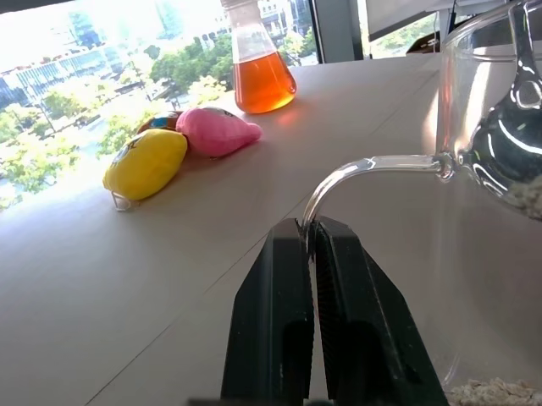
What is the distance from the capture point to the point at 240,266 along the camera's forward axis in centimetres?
23.9

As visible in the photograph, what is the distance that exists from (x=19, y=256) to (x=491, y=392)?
0.419 metres

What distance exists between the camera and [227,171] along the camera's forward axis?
38.7 centimetres

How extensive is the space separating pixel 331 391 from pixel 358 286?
2.4 centimetres

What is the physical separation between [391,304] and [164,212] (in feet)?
1.022

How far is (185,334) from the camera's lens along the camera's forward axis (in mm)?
202

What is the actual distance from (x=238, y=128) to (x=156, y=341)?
0.908 ft

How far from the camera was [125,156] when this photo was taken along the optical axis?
36.4 centimetres

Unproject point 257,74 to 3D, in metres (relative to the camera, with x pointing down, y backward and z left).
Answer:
(-0.197, -0.494, 0.019)

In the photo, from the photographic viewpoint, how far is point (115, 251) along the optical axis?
0.308 metres

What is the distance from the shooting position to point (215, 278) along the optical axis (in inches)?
9.27

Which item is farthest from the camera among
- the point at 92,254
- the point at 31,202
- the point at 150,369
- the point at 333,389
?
the point at 31,202

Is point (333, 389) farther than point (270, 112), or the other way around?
point (270, 112)

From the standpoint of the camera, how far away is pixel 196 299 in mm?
225

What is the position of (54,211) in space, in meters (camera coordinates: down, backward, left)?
(0.007, -0.436, 0.285)

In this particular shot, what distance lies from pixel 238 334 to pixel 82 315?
0.755 feet

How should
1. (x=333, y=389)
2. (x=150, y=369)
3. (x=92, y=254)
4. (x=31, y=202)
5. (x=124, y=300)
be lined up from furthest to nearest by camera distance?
(x=31, y=202) > (x=92, y=254) > (x=124, y=300) > (x=150, y=369) > (x=333, y=389)

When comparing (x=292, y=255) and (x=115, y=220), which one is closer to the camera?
(x=292, y=255)

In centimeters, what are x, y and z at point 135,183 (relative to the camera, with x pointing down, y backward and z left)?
(-2.5, -36.5, 14.8)

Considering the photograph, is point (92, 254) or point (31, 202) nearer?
point (92, 254)

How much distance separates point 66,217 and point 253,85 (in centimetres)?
31.4

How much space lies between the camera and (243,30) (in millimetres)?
458

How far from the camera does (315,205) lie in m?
0.101
